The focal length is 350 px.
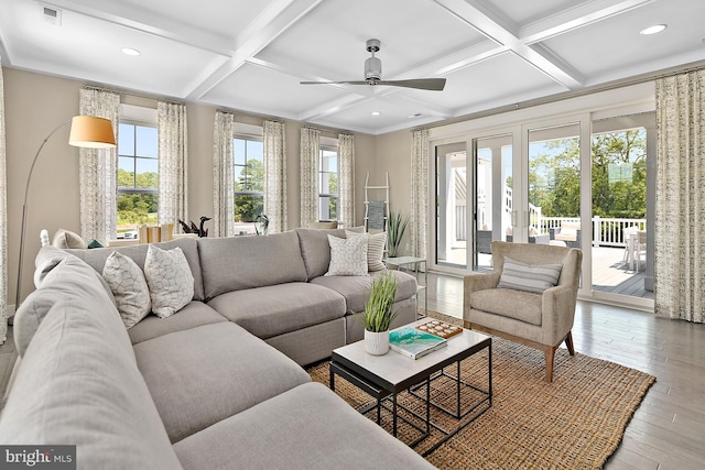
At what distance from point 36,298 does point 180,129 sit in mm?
4534

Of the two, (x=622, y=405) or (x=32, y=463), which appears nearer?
(x=32, y=463)

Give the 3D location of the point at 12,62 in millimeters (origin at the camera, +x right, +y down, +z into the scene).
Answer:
(-3617, -1841, 3723)

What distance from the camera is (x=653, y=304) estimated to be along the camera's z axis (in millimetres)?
4004

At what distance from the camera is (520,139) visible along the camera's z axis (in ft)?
17.1

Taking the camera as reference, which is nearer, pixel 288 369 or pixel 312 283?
pixel 288 369

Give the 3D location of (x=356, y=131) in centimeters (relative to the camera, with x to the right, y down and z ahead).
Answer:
(8, -207, 701)

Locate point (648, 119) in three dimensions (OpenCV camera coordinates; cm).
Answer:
(351, -137, 414)

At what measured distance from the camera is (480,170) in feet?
19.3

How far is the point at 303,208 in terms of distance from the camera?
6.18 meters

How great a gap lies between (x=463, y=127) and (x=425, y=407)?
4.91 metres

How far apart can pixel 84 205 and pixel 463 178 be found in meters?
5.65

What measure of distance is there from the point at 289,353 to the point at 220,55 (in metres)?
3.08

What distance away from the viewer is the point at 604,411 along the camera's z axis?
2.06 metres

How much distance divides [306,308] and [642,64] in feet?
14.7

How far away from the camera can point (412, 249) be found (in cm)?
676

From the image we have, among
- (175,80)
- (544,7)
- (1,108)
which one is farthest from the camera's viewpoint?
(175,80)

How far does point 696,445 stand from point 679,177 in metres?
3.15

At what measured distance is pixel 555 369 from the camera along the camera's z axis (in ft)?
8.55

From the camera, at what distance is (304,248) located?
3412 mm

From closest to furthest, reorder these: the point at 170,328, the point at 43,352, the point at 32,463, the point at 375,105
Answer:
the point at 32,463 → the point at 43,352 → the point at 170,328 → the point at 375,105

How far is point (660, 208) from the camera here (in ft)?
12.7

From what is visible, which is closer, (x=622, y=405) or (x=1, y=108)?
(x=622, y=405)
